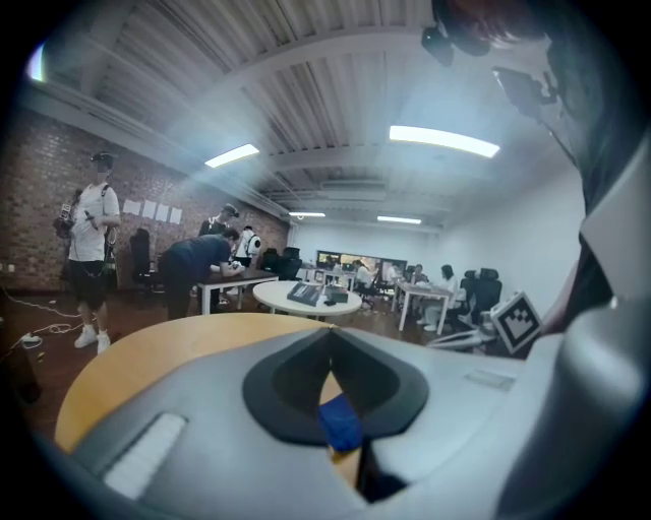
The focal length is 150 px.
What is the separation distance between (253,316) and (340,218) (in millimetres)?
4527

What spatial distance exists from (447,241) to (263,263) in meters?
5.364

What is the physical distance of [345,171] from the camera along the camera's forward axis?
9.618 ft

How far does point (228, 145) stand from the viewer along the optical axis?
213.2 centimetres

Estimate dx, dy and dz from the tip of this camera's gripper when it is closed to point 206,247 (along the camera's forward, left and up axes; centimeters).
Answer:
(105.6, 103.8, 11.6)

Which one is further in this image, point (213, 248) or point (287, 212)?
point (287, 212)

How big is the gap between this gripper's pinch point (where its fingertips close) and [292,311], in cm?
88.1

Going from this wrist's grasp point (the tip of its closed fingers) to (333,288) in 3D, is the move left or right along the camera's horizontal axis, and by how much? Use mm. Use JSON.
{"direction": "right", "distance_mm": 73}

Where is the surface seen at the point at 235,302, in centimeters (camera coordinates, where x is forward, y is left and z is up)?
(247.1, 158.1, -86.3)

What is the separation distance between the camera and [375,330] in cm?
225.6

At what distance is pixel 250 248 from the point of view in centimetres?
296.3

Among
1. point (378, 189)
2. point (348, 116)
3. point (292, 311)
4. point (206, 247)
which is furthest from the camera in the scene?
point (378, 189)

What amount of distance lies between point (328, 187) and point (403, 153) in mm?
1672

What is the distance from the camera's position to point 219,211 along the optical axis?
10.157ft

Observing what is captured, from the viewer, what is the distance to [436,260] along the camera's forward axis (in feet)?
13.127

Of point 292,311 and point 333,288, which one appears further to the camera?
point 333,288

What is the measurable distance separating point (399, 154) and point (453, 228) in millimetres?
2759

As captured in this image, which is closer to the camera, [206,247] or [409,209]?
[206,247]

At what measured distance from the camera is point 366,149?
207.6 centimetres

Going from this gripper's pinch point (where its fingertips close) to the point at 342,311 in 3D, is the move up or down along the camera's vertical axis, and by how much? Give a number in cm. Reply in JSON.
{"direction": "down", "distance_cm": 32.9}

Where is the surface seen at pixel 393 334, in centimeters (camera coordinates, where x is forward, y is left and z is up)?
(212.1, -109.1, -126.4)

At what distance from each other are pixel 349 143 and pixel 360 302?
2.331 metres

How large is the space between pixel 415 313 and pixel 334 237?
328.0 cm

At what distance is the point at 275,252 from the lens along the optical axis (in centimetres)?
492.1

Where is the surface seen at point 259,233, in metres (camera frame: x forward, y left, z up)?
(4.510, 1.963, 0.659)

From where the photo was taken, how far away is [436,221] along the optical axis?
13.469ft

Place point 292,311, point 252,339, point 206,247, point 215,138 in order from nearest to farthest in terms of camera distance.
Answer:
point 252,339 < point 292,311 < point 206,247 < point 215,138
